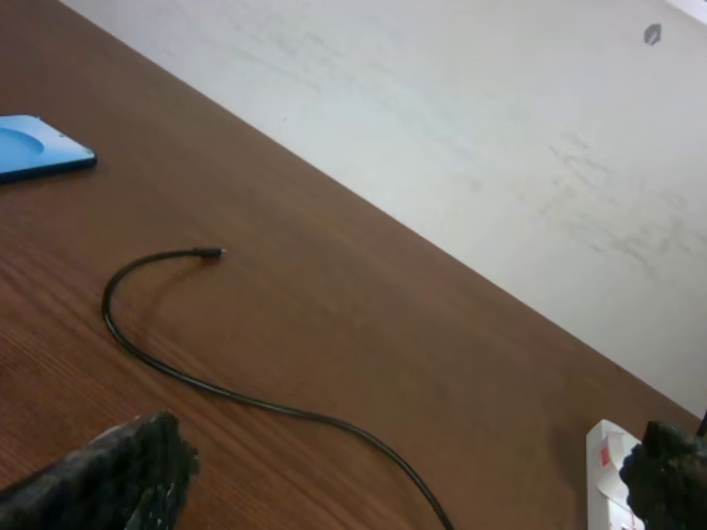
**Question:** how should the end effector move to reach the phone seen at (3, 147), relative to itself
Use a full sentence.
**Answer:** For the tool tip to get to the phone seen at (3, 147), move it 0.314 m left, 0.002 m up and 0.290 m forward.

